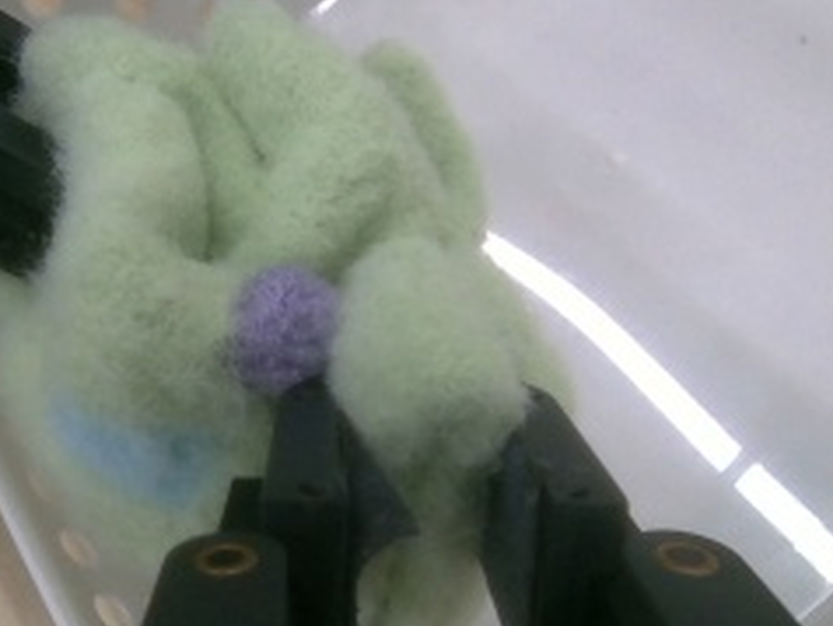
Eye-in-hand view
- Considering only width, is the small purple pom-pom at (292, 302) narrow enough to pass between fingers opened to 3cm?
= Yes.
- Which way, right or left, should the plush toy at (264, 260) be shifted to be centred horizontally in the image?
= right
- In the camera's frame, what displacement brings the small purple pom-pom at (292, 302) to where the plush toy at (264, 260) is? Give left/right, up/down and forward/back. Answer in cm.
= left: 0.3, up: 0.5, forward: 0.3
